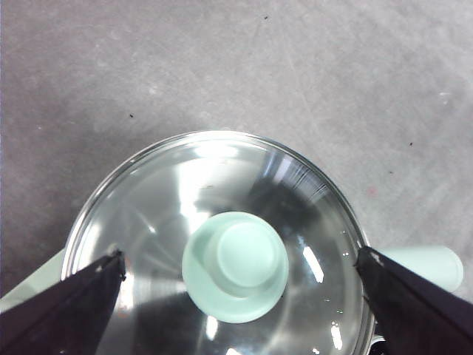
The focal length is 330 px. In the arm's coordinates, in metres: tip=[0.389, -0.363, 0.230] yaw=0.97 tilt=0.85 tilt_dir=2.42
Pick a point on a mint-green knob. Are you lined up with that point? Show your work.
Mint-green knob: pixel (236, 263)
Going straight down, the gripper lands at: (241, 265)
Error right in the image: about -0.002 m
Error up in the image: about 0.001 m
Image right, in the arm's axes = (cos(yaw), sin(yaw)) = (cos(0.97), sin(0.97)) = (0.565, 0.825)
Image up, in the arm's axes = (-sin(yaw), cos(yaw)) = (-0.825, 0.565)
Move = error right * image right + error up * image up = -0.002 * (0.565, 0.825) + 0.001 * (-0.825, 0.565) = (-0.002, -0.001) m
Goal = tip + move = (0.389, -0.363) + (-0.002, -0.001) = (0.387, -0.364) m
Distance to move = sqrt((-0.002)^2 + (-0.001)^2) = 0.002 m
Lined up (within 0.02 m)? 0.002 < 0.02, so yes
